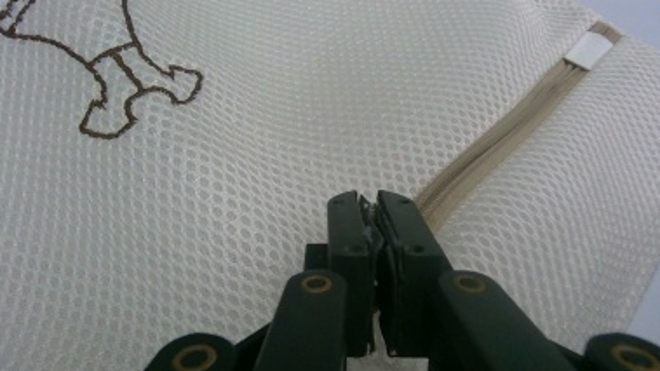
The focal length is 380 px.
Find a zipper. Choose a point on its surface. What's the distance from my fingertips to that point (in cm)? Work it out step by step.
Where the fingertips would meet: pixel (365, 223), depth ≈ 11.2 cm
Zipper: pixel (448, 188), depth ≈ 12.8 cm
Ahead = object depth − fingertip depth = 12.8 − 11.2 = 1.6 cm
Right of the fingertips ≈ 2.9 cm
Down from the fingertips ≈ -1.1 cm
Straight-line distance = √(ahead² + right² + down²) = √(1.6² + 2.9² + (-1.1)²) = 3.5 cm
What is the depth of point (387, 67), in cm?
16.0
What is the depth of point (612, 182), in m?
0.142
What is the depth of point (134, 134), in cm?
12.7
